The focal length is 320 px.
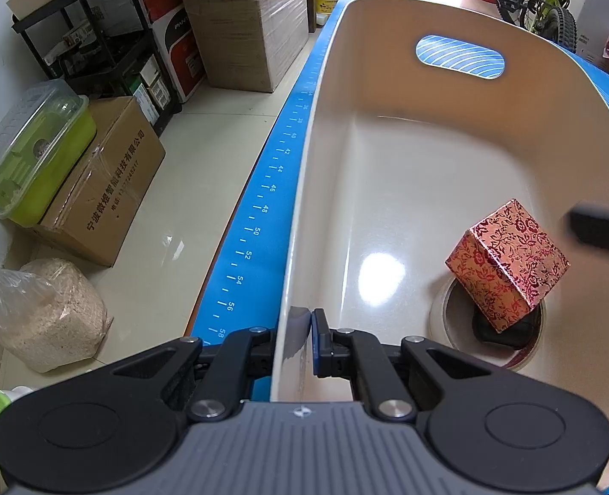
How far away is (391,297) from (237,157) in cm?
71.6

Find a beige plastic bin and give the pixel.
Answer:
(328, 139)

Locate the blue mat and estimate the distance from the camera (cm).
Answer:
[255,217], 23.1 cm

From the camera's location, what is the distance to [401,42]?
0.209 m

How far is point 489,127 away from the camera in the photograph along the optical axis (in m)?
0.248

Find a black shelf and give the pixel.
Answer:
(89, 38)

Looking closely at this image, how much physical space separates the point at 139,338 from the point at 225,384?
2.250ft

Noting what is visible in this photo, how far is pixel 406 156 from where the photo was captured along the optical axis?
24.8 cm

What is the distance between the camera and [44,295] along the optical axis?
0.507 meters

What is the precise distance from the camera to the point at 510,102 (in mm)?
220

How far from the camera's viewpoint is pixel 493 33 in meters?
0.178

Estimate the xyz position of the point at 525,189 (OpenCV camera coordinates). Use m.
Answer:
(0.198, -0.051, 0.231)

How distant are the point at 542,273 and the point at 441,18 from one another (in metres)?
0.200

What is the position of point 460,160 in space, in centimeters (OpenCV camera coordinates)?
(13.6, -7.5, 24.5)

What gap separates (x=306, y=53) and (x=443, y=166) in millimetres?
1020

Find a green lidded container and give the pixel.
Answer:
[34, 148]

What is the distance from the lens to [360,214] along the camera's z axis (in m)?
0.227

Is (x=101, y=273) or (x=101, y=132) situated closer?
(x=101, y=132)

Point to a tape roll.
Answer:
(443, 314)

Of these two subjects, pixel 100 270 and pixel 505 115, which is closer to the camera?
pixel 505 115

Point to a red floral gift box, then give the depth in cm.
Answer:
(507, 263), 15.0 cm

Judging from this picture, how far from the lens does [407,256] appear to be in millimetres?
212

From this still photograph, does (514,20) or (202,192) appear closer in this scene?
(202,192)
